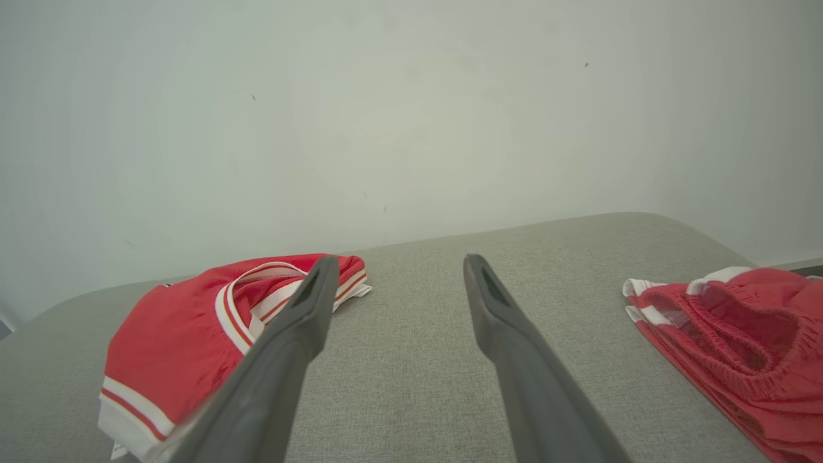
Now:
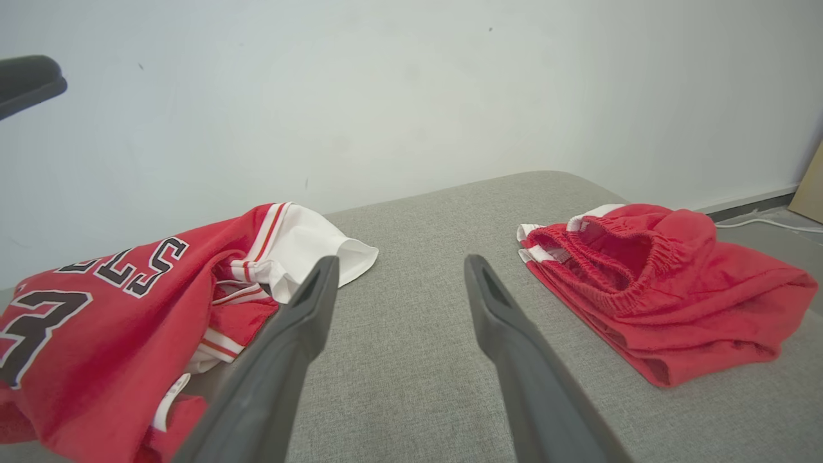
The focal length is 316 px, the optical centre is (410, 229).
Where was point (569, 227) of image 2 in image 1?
[690, 291]
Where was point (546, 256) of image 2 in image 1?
[662, 319]
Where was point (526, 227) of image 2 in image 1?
[635, 283]
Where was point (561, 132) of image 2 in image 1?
[655, 169]
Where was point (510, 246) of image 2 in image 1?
[614, 300]
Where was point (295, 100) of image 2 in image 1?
[385, 131]
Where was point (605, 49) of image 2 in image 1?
[710, 85]
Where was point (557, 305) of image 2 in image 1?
[675, 375]
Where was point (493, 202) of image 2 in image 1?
[587, 247]
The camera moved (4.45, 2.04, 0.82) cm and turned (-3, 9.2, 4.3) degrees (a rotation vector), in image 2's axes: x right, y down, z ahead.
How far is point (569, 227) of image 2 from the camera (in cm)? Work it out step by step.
In image 1: (690, 291)
Lens distortion: too large to triangulate
Depth by eye ≈ 25.9 cm
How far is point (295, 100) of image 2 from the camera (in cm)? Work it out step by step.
In image 1: (385, 131)
Lens distortion: small
Without the rotation = (385, 131) rotated by (3, -9.2, -4.3) degrees = (324, 114)
Disparity in x = 324 − 295 = 29 px
Pixels from centre = 324 − 410 = -86 px
Depth = (focal length × move right − pixels from centre × move ahead) / disparity = (316 × 4.45 − (-86) × 0.82) / 29 = (1406.2 − (-70.52)) / 29 = 1476.72 / 29 = 50.9 cm
